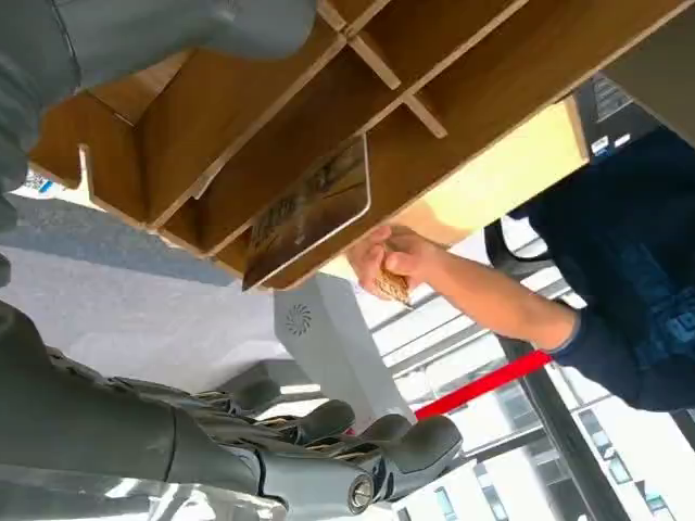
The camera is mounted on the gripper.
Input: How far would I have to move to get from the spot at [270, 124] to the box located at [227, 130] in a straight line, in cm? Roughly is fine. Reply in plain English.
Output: Straight line: 3 cm.
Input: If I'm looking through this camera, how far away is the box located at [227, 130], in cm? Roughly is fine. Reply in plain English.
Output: 16 cm or so.
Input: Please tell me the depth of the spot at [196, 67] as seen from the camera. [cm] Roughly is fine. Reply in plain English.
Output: Looks like 18 cm.
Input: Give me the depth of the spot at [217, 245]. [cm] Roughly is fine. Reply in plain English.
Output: Close to 18 cm.
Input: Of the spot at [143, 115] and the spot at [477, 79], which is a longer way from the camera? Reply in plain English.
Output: I think the spot at [143, 115].
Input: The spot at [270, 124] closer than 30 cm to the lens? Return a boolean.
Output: True
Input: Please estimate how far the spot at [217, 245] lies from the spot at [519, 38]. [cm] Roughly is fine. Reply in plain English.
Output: About 13 cm.
